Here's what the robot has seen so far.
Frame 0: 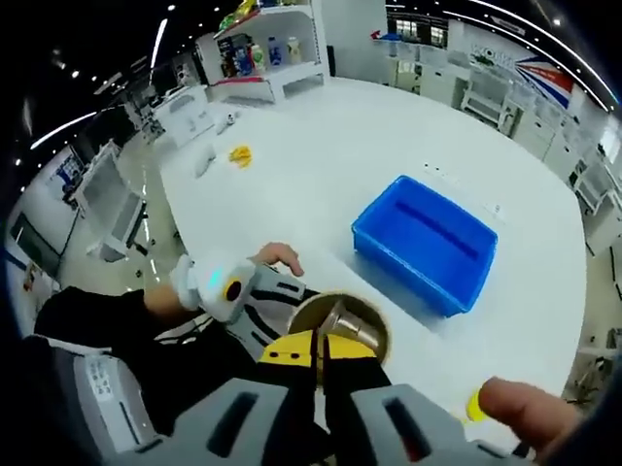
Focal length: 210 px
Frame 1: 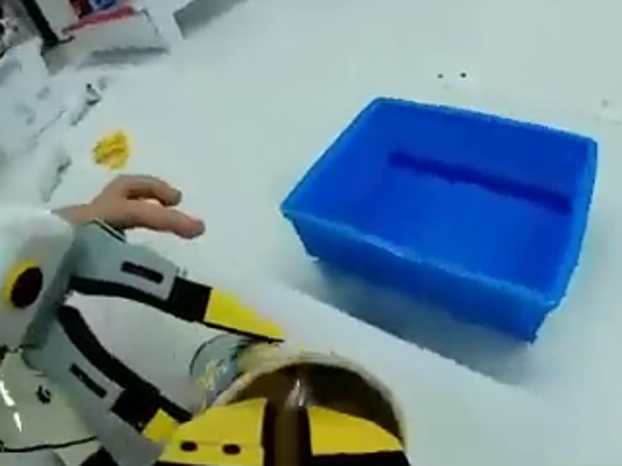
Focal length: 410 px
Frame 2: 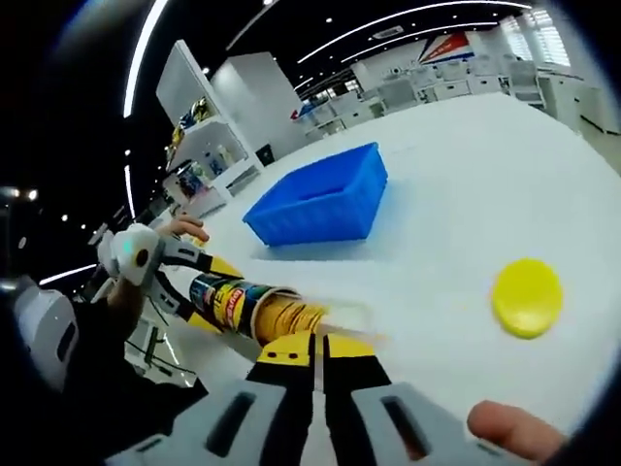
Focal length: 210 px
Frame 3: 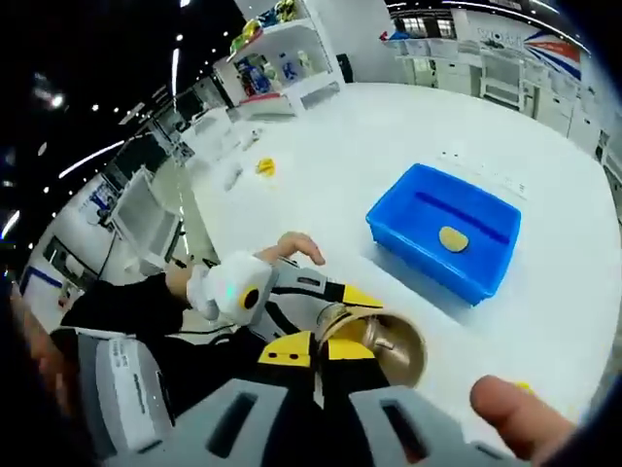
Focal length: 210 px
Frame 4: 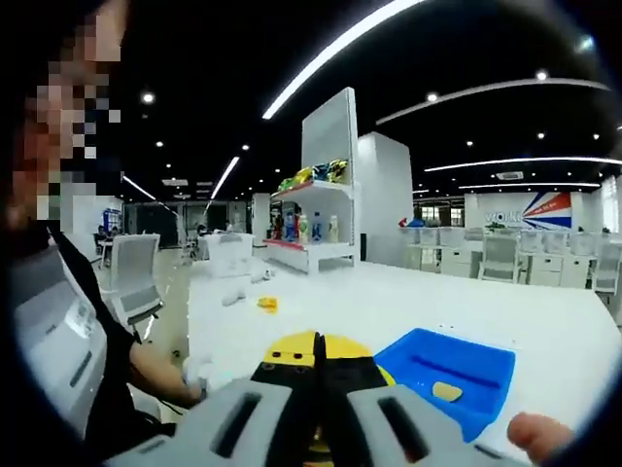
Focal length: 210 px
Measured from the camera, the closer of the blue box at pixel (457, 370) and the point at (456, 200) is the blue box at pixel (457, 370).
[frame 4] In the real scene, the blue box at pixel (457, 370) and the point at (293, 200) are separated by 155.0 cm, point to point.
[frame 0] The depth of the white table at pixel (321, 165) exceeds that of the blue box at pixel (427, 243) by 16.4 cm.
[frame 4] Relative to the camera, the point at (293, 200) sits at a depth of 163.7 cm.
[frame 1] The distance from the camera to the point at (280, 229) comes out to 42.9 cm.
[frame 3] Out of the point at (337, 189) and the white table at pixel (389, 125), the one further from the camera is the white table at pixel (389, 125).
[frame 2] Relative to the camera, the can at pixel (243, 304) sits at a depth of 17.1 cm.
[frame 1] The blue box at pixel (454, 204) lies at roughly 37.8 cm from the camera.
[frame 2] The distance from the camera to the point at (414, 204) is 26.6 cm.
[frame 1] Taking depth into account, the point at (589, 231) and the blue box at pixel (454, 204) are 13.7 cm apart.
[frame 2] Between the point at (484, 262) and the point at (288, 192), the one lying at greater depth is the point at (288, 192).
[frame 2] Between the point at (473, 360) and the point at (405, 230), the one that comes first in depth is the point at (473, 360).
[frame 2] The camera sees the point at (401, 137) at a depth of 51.6 cm.
